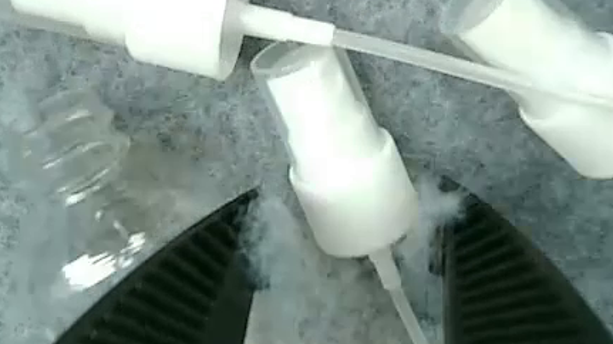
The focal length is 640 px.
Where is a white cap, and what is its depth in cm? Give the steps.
Pixel: (350, 179)
Edge pixels: (291, 162), (377, 125)
Size in pixels = √((377 − 291)² + (162 − 125)²) = 94 px
True size ≈ 1.9 cm
Distance from the camera = focal length × true size ÷ size in pixels = 640 × 1.9 ÷ 94 = 12.9 cm
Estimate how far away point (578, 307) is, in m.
0.090
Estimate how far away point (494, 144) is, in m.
0.140
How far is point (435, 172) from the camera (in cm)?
14.3
